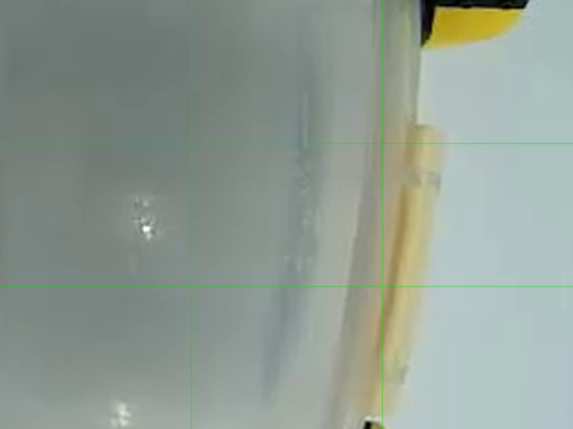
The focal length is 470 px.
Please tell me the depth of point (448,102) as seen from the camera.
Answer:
18 centimeters
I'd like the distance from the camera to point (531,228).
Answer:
20 centimeters
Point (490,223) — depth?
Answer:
19 centimeters
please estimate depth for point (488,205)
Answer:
19 centimeters
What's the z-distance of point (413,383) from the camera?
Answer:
19 centimeters
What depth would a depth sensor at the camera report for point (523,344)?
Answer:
21 centimeters
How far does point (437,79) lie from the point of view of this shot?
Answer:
18 centimeters
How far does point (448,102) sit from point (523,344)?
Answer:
12 centimeters
